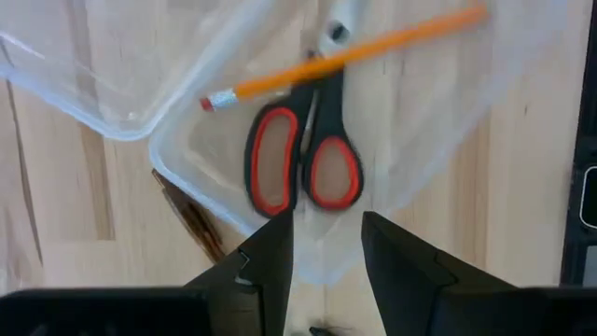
(1) If the image is cropped to the columns between its left edge and the yellow pencil located at column 345, row 56's center, is the brown pen located at column 191, row 219's center inside the crop?
Solution: yes
(2) In Hebrew reading order, which of the red-handled scissors located at column 303, row 160 or the brown pen located at column 191, row 219 would be read last?
Solution: the brown pen
